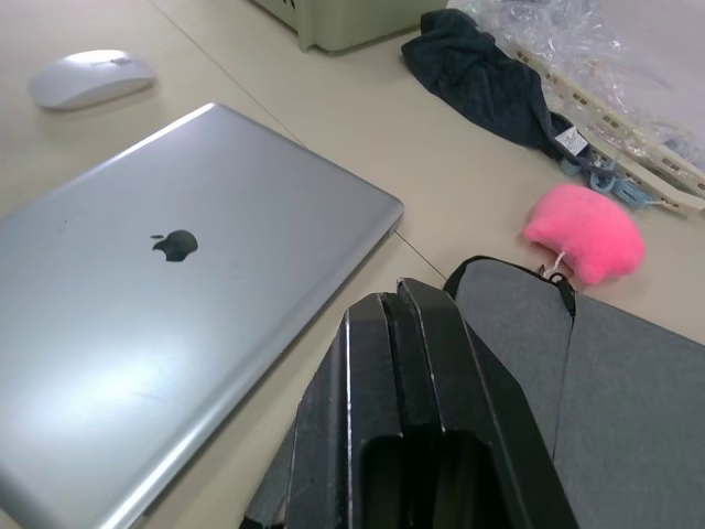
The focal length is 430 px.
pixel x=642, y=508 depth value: 250 mm.
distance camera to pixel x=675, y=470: 268 mm.
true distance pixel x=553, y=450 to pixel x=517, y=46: 494 mm.
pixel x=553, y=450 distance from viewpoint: 260 mm.
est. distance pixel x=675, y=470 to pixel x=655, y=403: 42 mm.
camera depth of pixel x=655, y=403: 293 mm.
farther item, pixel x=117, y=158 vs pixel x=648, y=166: Pixel x=648, y=166.
